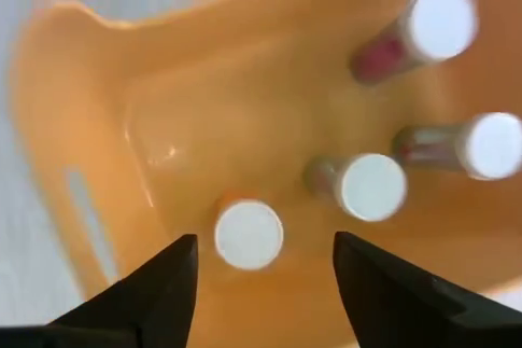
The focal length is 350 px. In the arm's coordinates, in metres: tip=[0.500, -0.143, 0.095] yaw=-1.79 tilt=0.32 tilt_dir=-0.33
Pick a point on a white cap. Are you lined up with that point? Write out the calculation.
White cap: at (248, 233)
Where the gripper would land: (265, 242)
Gap right in the picture ~ -0.007 m
Gap up in the picture ~ 0.004 m
Picture right, in the arm's axes = (cos(yaw), sin(yaw)) = (cos(-1.79), sin(-1.79)) = (-0.217, -0.976)
Picture up, in the arm's axes = (-sin(yaw), cos(yaw)) = (0.976, -0.217)
Move = gap right * picture right + gap up * picture up = -0.007 * (-0.217, -0.976) + 0.004 * (0.976, -0.217) = (0.005, 0.006) m
Target = tip + move = (0.500, -0.143) + (0.005, 0.006) = (0.505, -0.137) m
Distance to move = sqrt(0.005**2 + 0.006**2) = 0.008 m
Lined up (within 0.02 m)? 0.008 < 0.02, so yes
